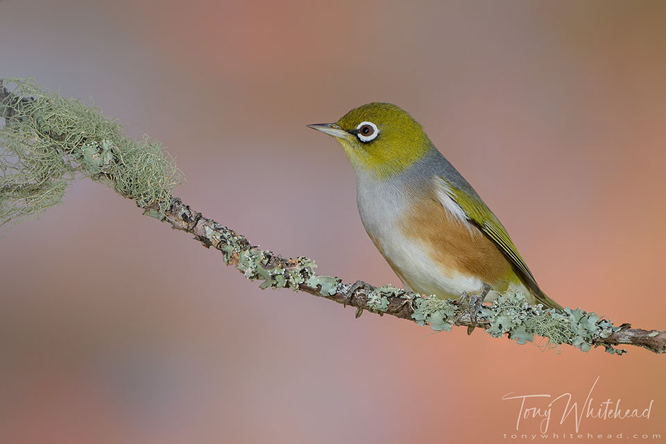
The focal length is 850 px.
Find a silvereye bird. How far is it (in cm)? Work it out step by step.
Pixel: (427, 211)
Edge pixels: (345, 115), (549, 306)
Span in pixels = sqrt((549 - 345)^2 + (306 - 115)^2) = 279 px
True span: about 9.7 cm
Distance from the camera = focal length * true span / span in pixels = 850 * 9.7 / 279 = 29.6 cm
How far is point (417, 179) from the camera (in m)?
0.30
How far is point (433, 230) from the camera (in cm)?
29.0
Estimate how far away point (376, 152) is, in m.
0.30
